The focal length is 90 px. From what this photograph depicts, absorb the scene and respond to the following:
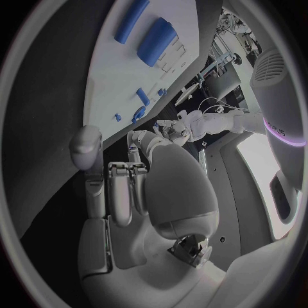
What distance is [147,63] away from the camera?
99 mm

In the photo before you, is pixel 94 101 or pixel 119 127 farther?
pixel 119 127

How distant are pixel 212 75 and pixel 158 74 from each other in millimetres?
1644

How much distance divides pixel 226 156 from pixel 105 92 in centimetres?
281.5

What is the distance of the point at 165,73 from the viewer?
0.700 feet

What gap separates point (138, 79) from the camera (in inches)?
5.91

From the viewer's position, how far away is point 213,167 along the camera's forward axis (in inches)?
84.00

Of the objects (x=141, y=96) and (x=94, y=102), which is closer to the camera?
(x=94, y=102)

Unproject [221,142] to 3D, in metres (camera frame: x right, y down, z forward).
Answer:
(2.302, -0.299, 2.294)

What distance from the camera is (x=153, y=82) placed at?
8.34 inches

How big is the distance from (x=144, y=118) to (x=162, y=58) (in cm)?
43.9

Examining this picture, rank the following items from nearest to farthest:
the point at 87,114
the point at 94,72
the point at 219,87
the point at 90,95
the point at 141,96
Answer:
the point at 94,72
the point at 90,95
the point at 87,114
the point at 141,96
the point at 219,87

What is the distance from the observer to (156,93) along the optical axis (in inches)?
12.18

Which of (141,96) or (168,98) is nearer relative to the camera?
(141,96)

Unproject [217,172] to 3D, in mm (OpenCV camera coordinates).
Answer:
(1804, 412, 1939)

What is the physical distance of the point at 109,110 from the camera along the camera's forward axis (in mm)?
151

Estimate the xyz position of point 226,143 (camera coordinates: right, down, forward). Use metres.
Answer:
(2.317, -0.249, 2.073)

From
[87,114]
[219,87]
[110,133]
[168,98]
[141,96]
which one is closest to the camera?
[87,114]

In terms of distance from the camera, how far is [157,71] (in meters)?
0.180

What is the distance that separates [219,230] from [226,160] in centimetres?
148.9

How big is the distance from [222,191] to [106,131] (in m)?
2.332

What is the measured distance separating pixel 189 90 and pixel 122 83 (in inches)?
64.22

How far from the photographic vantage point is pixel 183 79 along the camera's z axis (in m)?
0.427
